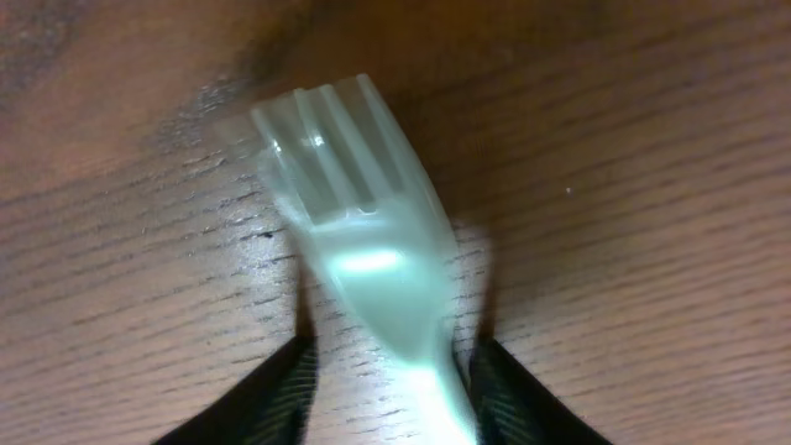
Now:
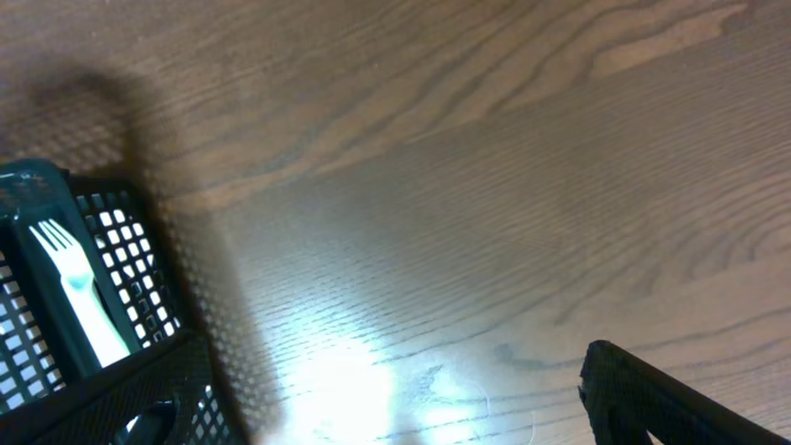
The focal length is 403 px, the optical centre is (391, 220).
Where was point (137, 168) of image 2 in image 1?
out of view
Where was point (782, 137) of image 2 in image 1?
out of view
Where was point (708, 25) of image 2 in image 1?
out of view
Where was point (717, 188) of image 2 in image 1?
out of view
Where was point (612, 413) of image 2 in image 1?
on the gripper
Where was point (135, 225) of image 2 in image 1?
out of view
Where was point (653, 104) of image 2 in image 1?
out of view
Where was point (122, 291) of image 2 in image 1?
out of view
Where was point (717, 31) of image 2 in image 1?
out of view
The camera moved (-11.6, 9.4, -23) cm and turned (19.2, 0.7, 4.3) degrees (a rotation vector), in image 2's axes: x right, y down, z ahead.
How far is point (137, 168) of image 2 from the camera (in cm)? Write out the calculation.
In image 1: out of view, so can't triangulate
Depth ≈ 30.3 cm
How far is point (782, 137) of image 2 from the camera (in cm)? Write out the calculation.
In image 1: out of view, so can't triangulate
Depth ≈ 30.7 cm
